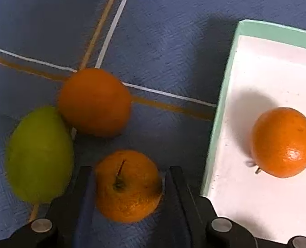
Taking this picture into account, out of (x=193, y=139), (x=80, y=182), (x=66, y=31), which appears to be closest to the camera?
(x=80, y=182)

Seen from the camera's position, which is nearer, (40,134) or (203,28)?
(40,134)

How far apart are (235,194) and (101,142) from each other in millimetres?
78

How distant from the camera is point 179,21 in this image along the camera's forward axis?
16.8cm

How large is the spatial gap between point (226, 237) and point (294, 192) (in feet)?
0.26

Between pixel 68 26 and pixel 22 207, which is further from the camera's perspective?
pixel 68 26

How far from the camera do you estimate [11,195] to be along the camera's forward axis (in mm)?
144

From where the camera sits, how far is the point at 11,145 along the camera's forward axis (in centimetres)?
12.2

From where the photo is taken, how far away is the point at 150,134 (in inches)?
5.89

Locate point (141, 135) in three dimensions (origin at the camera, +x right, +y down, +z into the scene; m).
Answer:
(-0.006, 0.006, 0.150)

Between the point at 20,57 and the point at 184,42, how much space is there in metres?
0.11

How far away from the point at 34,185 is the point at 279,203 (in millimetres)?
125

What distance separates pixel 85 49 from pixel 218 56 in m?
0.08

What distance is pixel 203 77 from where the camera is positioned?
15.6 centimetres

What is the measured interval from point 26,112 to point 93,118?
0.198 ft

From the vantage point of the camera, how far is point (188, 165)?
14.4 centimetres

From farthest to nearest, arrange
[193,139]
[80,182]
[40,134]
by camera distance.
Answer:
[193,139]
[40,134]
[80,182]

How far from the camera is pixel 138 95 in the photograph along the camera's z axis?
0.513ft

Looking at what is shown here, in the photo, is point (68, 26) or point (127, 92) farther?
point (68, 26)

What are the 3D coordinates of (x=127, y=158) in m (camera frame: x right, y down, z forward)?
(-0.011, 0.015, 0.122)

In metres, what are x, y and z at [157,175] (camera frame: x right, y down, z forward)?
(0.002, 0.023, 0.123)

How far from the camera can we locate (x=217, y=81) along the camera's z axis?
15.5 centimetres

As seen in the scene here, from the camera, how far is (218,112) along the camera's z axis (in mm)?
120
